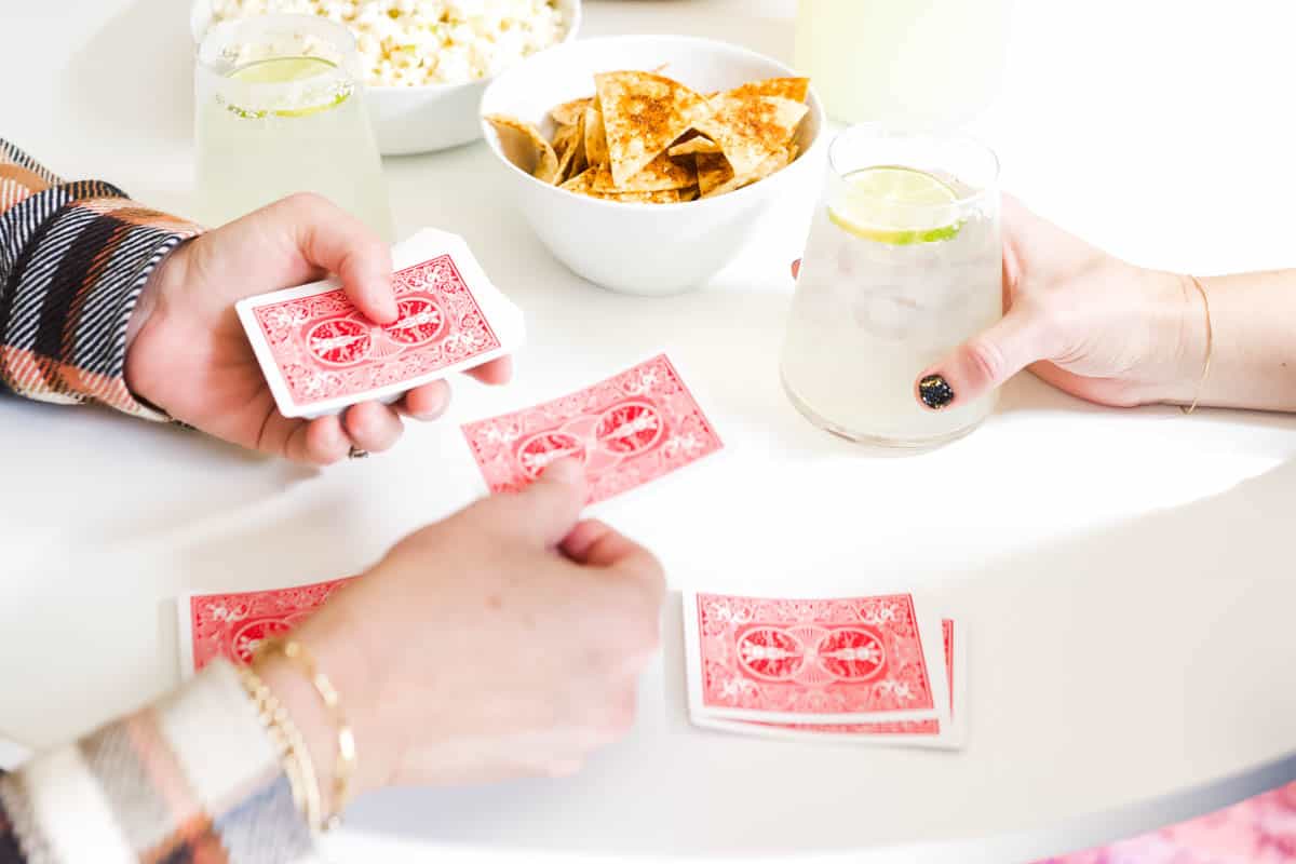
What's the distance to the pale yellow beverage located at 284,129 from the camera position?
0.702 m.
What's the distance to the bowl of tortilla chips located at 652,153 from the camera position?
0.705 m.
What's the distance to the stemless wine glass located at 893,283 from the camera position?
0.643 m.
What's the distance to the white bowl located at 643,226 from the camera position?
0.692 m.
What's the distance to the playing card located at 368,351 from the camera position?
0.650 m.
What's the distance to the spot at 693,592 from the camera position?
0.618 m.
